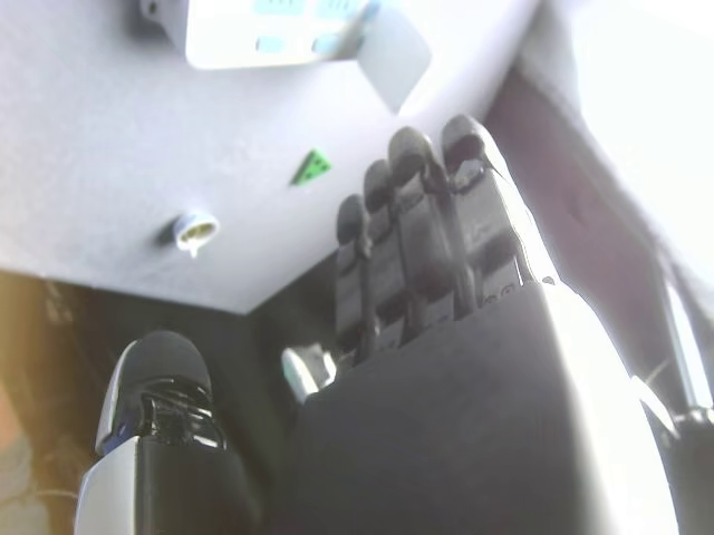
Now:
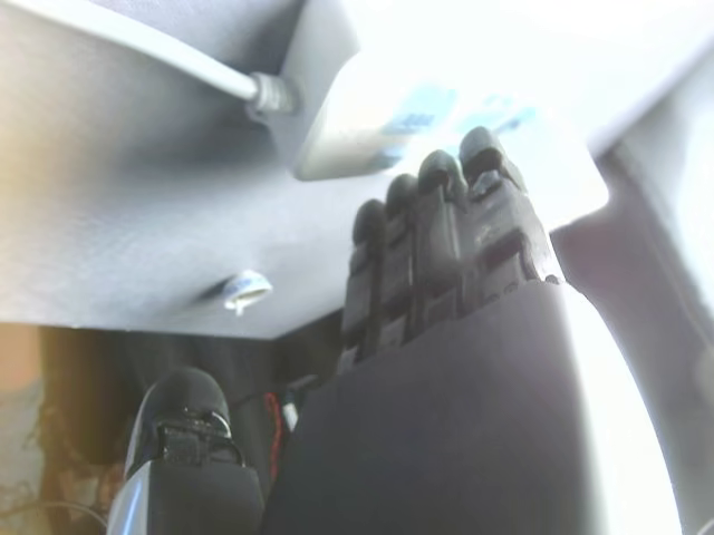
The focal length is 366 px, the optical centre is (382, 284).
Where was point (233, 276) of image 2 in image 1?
[180, 215]
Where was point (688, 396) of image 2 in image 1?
[624, 270]
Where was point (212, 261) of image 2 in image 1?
[154, 195]
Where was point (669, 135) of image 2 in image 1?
[556, 38]
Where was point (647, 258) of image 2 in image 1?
[567, 159]
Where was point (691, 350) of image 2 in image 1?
[619, 230]
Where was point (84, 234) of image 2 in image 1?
[30, 153]
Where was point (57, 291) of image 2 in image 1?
[18, 225]
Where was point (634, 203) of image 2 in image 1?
[545, 112]
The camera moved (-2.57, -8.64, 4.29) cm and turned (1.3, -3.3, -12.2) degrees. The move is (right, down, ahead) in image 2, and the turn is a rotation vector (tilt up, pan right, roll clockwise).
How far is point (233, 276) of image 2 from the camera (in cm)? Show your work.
In image 1: (180, 215)
Lens distortion: small
Without the rotation = (180, 215) rotated by (-1.3, 3.3, 12.2) degrees = (225, 188)
Shift in y = 188 − 276 = -88 px
Pixels from centre = 188 − 284 = -96 px
Depth = (focal length × move down − pixels from centre × move ahead) ÷ shift = (366 × (-8.64) − (-96) × 4.29) ÷ (-88) = (-3162.24 − (-411.84)) ÷ (-88) = -2750.4 ÷ (-88) = 31.3 cm
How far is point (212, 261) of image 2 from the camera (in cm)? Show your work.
In image 1: (154, 195)
Lens distortion: small
Without the rotation = (154, 195) rotated by (-1.3, 3.3, 12.2) degrees = (205, 164)
Shift in y = 164 − 261 = -97 px
Pixels from centre = 164 − 284 = -120 px
Depth = (focal length × move down − pixels from centre × move ahead) ÷ shift = (366 × (-8.64) − (-120) × 4.29) ÷ (-97) = (-3162.24 − (-514.8)) ÷ (-97) = -2647.44 ÷ (-97) = 27.3 cm
